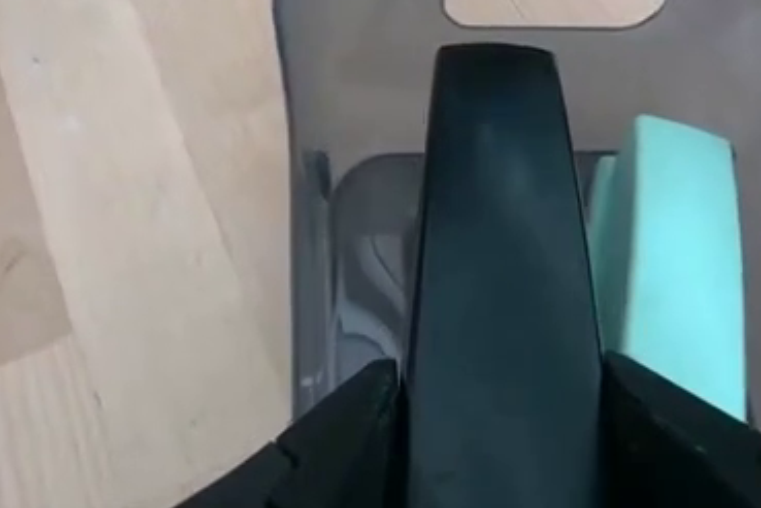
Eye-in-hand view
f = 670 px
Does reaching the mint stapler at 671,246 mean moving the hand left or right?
right
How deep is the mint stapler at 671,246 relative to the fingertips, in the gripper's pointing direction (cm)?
about 5.3 centimetres
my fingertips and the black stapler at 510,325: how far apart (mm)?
about 12 millimetres
